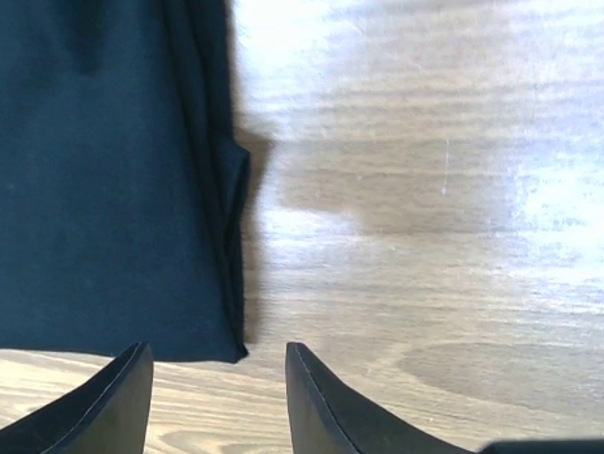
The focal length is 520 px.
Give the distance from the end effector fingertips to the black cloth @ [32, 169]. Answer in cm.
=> 10.7 cm
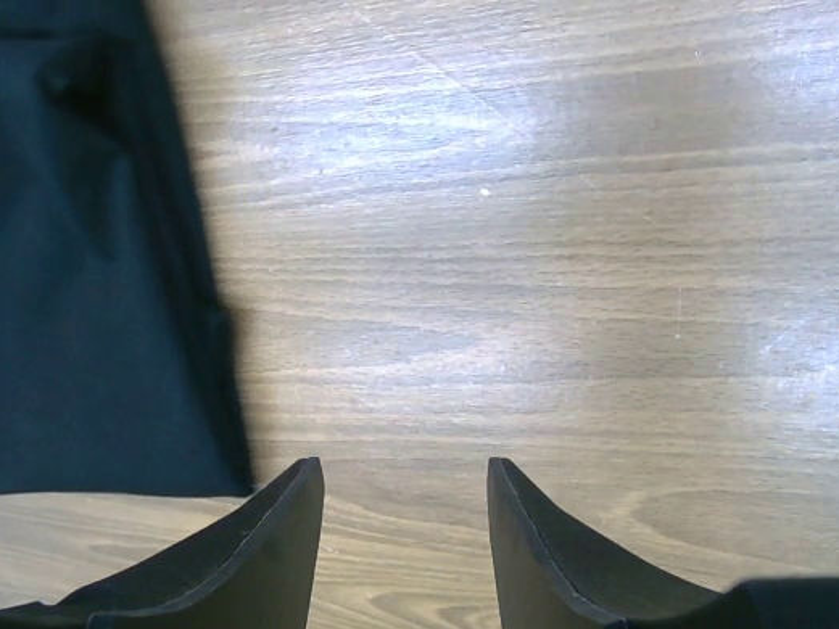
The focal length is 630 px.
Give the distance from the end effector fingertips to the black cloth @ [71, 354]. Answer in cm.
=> 23.5 cm
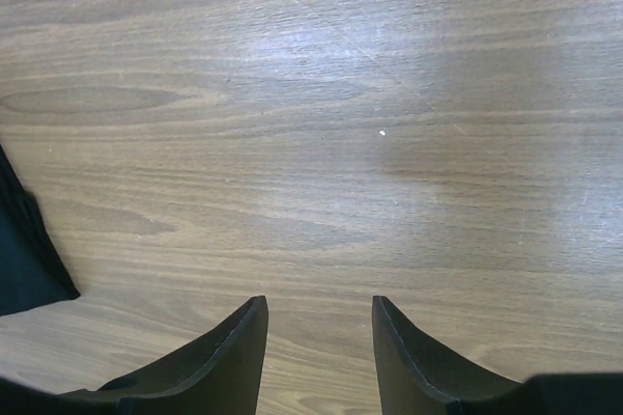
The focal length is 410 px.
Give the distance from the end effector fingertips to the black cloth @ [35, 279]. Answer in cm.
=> 30.7 cm
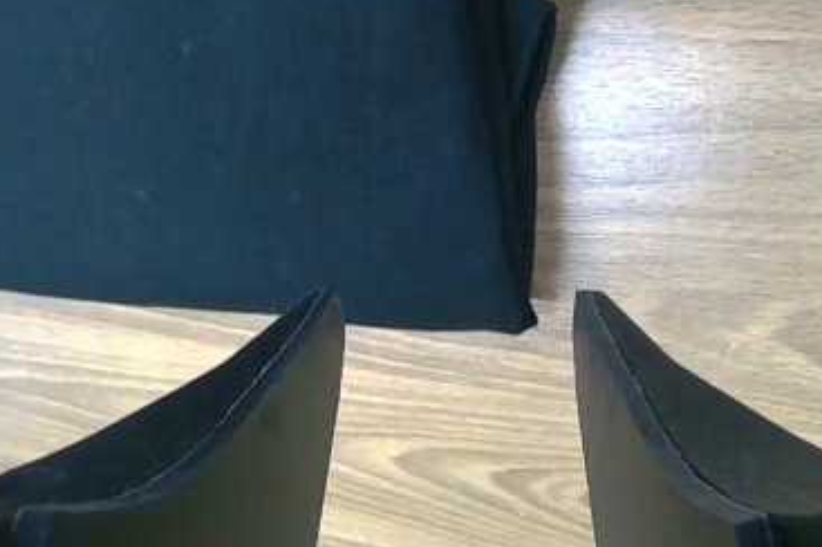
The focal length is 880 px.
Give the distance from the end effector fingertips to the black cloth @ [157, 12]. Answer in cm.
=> 13.0 cm
